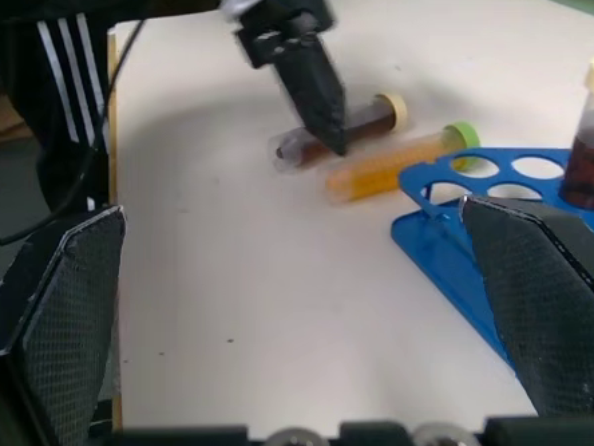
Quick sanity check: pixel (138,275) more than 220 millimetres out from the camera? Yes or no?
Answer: Yes
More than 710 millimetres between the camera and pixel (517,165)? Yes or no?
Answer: No
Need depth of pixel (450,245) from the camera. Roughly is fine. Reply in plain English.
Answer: The camera is 280 millimetres from pixel (450,245).
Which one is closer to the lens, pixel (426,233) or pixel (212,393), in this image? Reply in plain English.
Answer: Closer: pixel (212,393)
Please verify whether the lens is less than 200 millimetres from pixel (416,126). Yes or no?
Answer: No
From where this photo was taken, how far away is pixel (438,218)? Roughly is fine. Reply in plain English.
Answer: Maybe 284 millimetres.
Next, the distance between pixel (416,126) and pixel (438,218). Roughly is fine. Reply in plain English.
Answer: 181 millimetres or so.
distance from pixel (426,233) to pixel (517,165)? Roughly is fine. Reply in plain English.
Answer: About 97 millimetres, straight-line.
